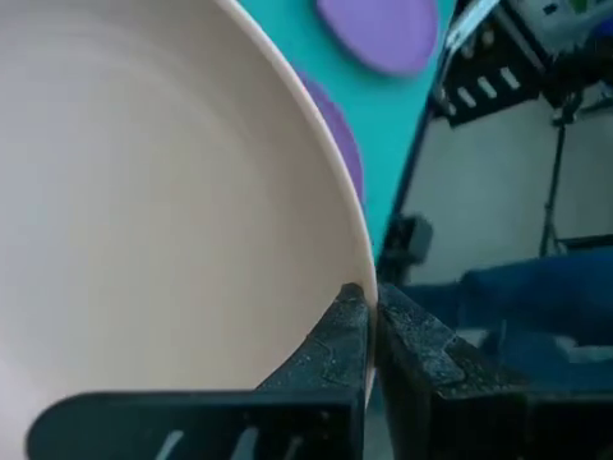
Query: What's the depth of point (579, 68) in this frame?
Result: about 0.625 m
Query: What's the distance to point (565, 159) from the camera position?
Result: about 2.090 m
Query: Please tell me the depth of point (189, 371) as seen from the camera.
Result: about 0.139 m
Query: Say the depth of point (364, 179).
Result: about 0.420 m
